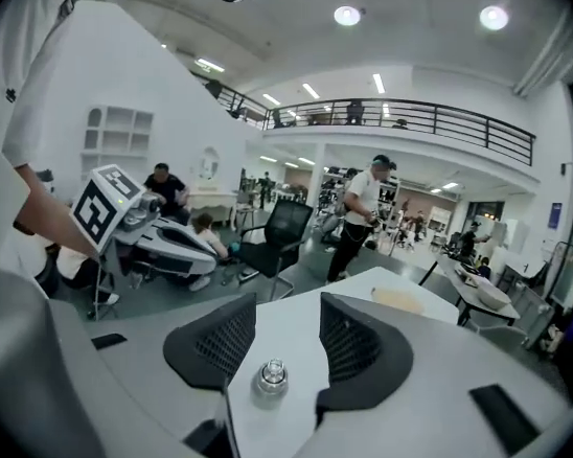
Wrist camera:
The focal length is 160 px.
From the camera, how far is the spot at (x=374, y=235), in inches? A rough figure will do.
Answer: 144
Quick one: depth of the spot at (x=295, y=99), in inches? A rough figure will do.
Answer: 159
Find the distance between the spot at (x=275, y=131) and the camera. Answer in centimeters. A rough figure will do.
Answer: 457
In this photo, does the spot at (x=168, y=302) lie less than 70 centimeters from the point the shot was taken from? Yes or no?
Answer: No
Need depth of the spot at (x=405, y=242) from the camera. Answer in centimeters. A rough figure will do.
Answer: 378
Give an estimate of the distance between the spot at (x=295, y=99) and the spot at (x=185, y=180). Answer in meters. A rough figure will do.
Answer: 4.14
